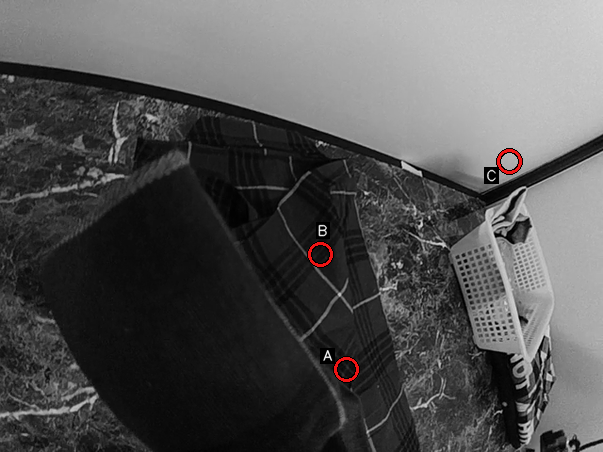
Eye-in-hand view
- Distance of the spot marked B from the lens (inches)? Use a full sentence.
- The camera sees the spot marked B at a depth of 12.5 in.
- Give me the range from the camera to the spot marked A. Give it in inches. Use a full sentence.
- From the lens, the spot marked A is about 11.2 in away.
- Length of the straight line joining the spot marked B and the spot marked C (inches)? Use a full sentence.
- The spot marked C lies at a distance from the spot marked B of about 23.1 in.
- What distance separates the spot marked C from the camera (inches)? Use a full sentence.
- In this image, the depth of the spot marked C is roughly 24.4 in.
